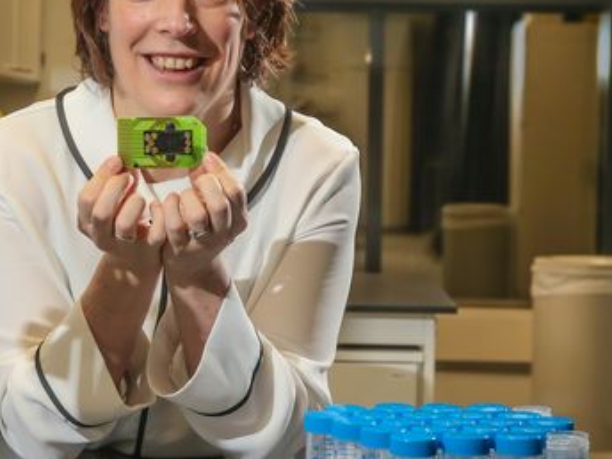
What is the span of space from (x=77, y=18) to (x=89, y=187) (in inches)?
17.0

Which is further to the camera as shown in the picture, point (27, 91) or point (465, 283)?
point (465, 283)

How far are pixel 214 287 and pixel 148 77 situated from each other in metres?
0.29

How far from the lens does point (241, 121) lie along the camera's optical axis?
61.5 inches

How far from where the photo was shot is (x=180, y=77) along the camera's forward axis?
143 cm

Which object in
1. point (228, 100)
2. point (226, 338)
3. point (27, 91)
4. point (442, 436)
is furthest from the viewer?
point (27, 91)

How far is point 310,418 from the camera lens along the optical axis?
3.62 ft

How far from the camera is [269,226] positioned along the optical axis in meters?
1.52

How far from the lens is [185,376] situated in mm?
1315

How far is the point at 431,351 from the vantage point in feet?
11.0

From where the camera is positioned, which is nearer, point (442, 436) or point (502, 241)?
point (442, 436)

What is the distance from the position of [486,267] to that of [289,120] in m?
4.96

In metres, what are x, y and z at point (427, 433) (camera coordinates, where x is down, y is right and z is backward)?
(0.15, 0.09, -1.03)

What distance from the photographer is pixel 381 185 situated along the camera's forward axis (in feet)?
20.4

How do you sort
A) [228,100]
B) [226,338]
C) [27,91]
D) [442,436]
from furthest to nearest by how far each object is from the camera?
[27,91] > [228,100] > [226,338] > [442,436]

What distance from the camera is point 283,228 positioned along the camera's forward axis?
59.6 inches

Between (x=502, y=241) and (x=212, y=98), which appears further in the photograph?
(x=502, y=241)

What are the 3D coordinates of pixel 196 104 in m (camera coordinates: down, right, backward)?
(-0.13, -0.11, -1.45)

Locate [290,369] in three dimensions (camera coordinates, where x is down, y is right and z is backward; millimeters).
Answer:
(137, -15, -1375)

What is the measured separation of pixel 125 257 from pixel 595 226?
17.5 ft

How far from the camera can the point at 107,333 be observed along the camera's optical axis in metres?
1.32

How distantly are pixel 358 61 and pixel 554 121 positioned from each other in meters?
0.94

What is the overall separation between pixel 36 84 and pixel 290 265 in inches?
162
